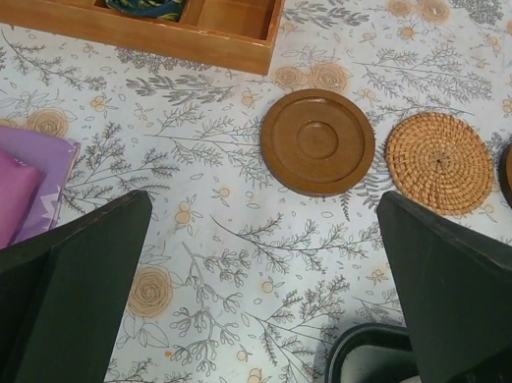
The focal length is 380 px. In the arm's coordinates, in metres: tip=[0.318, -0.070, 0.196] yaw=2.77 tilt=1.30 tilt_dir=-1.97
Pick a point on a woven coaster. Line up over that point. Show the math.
Woven coaster: pixel (439, 161)
Spot straight below the gripper: (244, 265)
Gap right in the picture ≈ 0.186 m
Gap up in the picture ≈ 0.098 m
Picture right, in the arm's axes = (cos(yaw), sin(yaw)) = (cos(2.77), sin(2.77)) = (-0.932, 0.363)
Picture up, in the arm's axes = (-sin(yaw), cos(yaw)) = (-0.363, -0.932)
Move = gap right × picture right + gap up × picture up = 0.186 × (-0.932, 0.363) + 0.098 × (-0.363, -0.932) = (-0.209, -0.024) m
Goal = tip + move = (0.318, -0.070) + (-0.209, -0.024) = (0.109, -0.094) m
Distance to move = √((-0.209)² + (-0.024)²) = 0.210 m
Lined up to begin with (within 0.02 m)? 0.210 ≥ 0.02, so no
